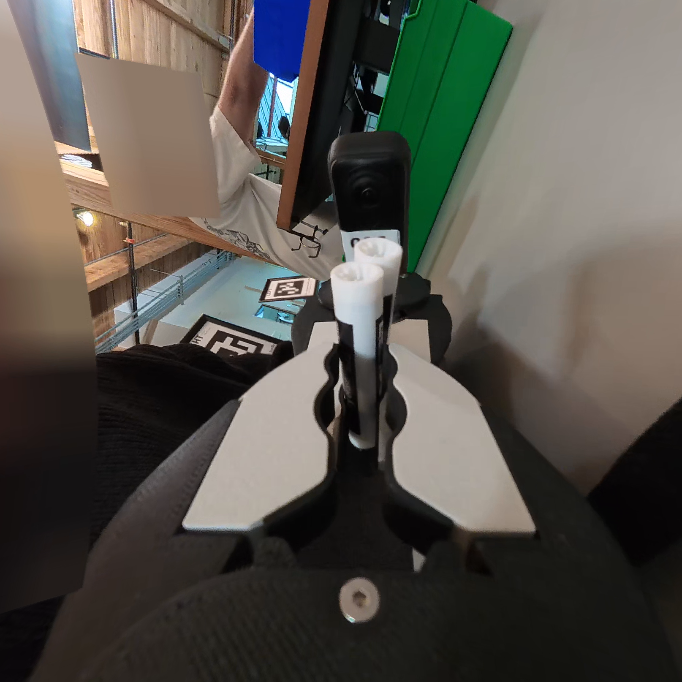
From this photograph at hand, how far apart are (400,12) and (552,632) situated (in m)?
1.541

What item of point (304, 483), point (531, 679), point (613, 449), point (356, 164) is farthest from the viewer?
point (356, 164)

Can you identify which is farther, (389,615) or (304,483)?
(304,483)

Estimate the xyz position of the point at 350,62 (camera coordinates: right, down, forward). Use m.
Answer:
(0.023, -0.528, 0.695)

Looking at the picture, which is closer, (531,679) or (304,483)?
(531,679)

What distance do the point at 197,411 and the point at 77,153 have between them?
2.856 m

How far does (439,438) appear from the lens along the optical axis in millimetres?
82

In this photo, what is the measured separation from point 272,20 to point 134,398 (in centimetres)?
72.8

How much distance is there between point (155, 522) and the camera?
0.065 metres

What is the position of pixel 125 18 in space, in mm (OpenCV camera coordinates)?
(-2008, -3020, 3609)

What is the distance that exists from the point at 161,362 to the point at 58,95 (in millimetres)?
2592

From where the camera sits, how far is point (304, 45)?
2.156 feet

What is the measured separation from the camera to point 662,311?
9.7cm

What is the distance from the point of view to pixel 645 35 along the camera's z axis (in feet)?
0.473

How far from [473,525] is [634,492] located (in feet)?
0.154

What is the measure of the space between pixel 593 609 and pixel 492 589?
17mm

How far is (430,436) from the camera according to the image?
0.082 metres

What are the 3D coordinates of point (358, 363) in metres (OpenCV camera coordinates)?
(0.008, 0.010, 0.132)

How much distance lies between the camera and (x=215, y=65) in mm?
5317

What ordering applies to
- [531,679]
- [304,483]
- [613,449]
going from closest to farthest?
[531,679] < [304,483] < [613,449]

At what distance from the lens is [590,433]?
4.30 inches

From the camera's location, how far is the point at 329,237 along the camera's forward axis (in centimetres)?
85.2

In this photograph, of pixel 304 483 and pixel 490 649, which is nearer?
pixel 490 649
